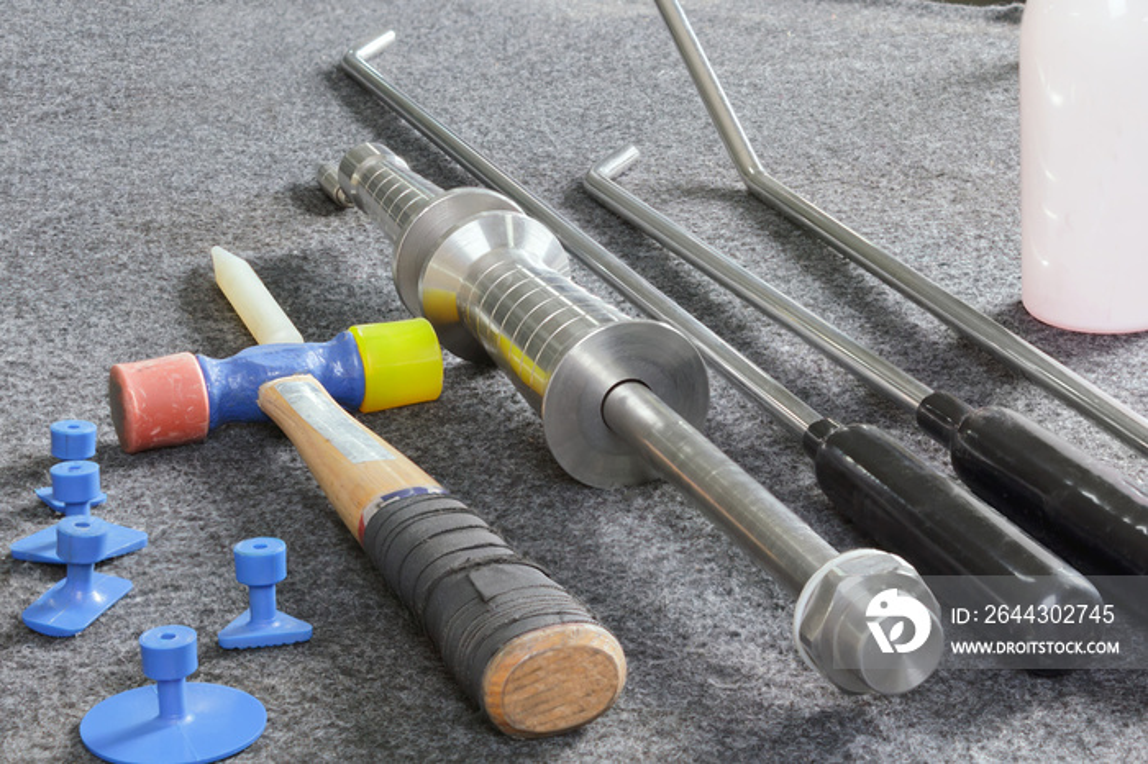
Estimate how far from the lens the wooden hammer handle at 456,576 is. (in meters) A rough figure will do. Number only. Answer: 0.53
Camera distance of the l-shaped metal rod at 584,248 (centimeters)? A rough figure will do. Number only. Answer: 80
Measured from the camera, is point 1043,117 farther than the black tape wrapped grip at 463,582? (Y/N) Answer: Y
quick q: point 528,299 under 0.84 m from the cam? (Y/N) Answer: Y
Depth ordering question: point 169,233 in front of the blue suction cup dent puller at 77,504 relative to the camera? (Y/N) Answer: N
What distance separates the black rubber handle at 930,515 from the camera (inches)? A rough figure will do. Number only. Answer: 21
